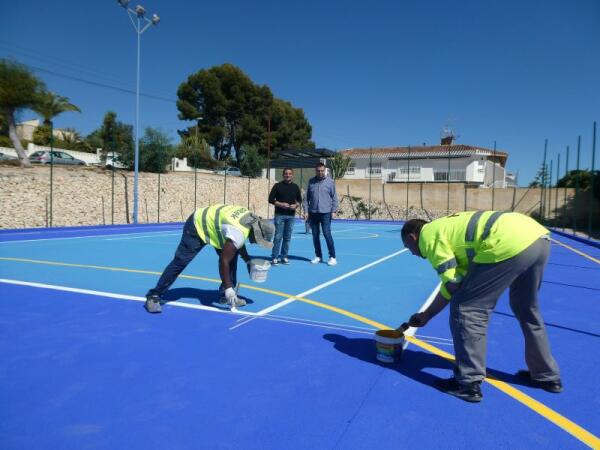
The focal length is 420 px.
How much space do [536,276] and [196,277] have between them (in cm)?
506

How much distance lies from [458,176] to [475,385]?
40539 mm

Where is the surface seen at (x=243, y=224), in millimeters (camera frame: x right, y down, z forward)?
(-562, -5, 4168)

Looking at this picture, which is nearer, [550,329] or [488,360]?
[488,360]

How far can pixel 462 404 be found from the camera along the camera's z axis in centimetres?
271

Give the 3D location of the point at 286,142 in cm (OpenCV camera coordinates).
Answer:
(-147, -897, 4559)

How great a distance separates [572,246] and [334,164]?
81.3 ft

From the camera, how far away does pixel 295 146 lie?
46.4m

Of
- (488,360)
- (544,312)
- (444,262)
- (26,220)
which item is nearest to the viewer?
(444,262)

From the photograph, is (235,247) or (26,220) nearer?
(235,247)

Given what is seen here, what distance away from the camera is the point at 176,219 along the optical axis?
22.7 metres

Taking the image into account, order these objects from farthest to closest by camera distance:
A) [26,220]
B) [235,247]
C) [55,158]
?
[55,158] → [26,220] → [235,247]

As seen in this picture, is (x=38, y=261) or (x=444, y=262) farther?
(x=38, y=261)

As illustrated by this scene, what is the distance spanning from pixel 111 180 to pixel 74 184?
179 centimetres

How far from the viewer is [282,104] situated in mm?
46625

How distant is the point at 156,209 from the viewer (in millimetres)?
21422

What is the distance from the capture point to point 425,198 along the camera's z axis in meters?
27.6

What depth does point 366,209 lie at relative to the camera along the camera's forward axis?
28672mm

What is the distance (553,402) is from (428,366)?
34.0 inches

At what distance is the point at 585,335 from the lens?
163 inches

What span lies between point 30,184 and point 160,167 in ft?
31.4

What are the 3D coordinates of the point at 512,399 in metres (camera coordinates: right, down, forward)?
(1.41, 1.15, 2.77)

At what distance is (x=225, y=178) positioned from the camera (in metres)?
25.0
